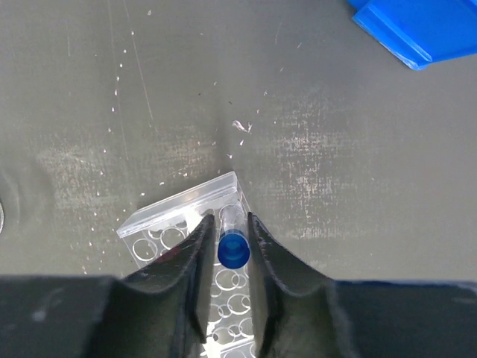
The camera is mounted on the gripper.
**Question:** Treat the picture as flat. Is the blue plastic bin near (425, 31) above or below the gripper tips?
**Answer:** above

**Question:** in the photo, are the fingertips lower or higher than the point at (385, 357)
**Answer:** higher

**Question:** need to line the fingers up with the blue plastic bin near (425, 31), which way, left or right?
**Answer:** right

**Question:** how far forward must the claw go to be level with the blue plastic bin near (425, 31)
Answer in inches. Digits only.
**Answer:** 2.8

